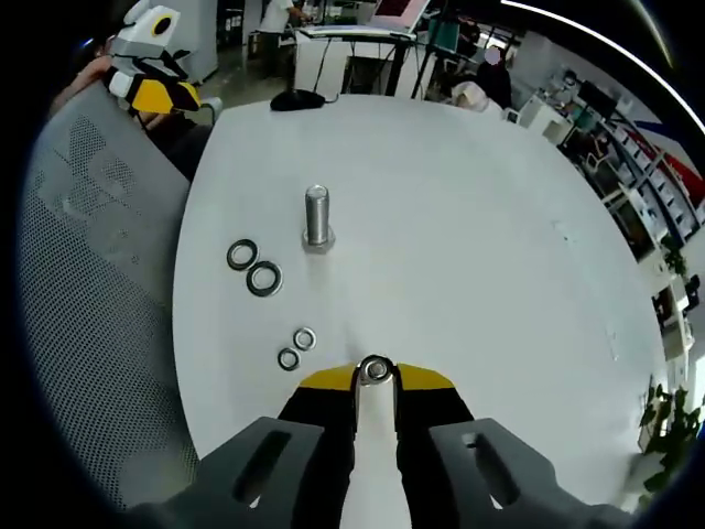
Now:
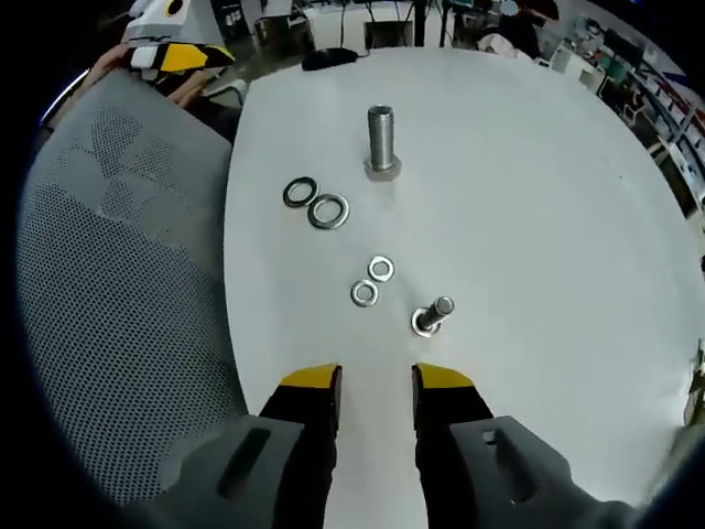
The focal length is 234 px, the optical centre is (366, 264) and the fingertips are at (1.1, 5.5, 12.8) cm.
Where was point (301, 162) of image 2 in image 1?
[247, 220]
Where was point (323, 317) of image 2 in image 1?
[254, 375]
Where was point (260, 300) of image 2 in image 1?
[202, 350]
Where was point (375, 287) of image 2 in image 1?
[299, 354]
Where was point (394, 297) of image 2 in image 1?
[316, 364]
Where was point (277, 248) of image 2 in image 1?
[217, 306]
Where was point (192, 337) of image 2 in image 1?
[140, 365]
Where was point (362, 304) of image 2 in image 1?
[287, 368]
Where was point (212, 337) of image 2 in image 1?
[160, 371]
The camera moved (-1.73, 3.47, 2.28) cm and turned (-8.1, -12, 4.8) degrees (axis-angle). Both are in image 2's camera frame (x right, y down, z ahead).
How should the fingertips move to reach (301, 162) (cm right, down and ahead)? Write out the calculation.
Match in image 1: (247, 220)
Lens distortion: too large to triangulate
Depth by eye ≈ 22.3 cm
Right of the camera ≈ -6.8 cm
Down from the camera ≈ -10.7 cm
From the fingertips = (right, down, depth) − fingertips = (-6.8, -10.7, 22.3) − (1.1, 5.5, 12.8) = (-7.9, -16.2, 9.5) cm
Would closing now pinch that exact spot? no
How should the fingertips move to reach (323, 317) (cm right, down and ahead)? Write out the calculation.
Match in image 1: (254, 375)
Lens distortion: too large to triangulate
Depth by eye ≈ 16.3 cm
Right of the camera ≈ -3.1 cm
Down from the camera ≈ 3.9 cm
From the fingertips = (right, down, depth) − fingertips = (-3.1, 3.9, 16.3) − (1.1, 5.5, 12.8) = (-4.2, -1.6, 3.5) cm
Would closing now pinch that exact spot? no
